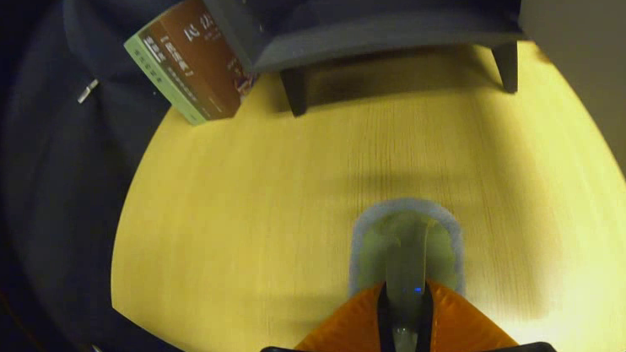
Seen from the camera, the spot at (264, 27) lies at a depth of 344 millimeters.
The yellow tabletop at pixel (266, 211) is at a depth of 367 millimeters.
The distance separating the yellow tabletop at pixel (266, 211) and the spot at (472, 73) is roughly 381 millimeters.
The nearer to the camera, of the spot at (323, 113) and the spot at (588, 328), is the spot at (588, 328).
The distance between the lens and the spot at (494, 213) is 242 millimeters.
